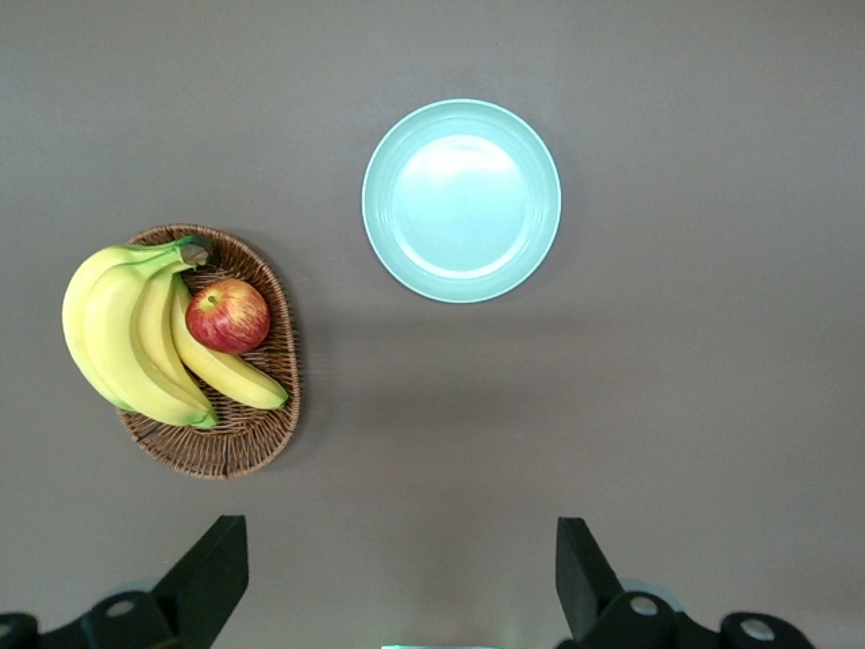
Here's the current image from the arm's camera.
(1) Could you tell me whether the plate at 461,202 would fit into a gap 33 cm wide?
Solution: Yes
(2) What's the camera's distance to the plate at 461,202?
Solution: Approx. 54.0 cm
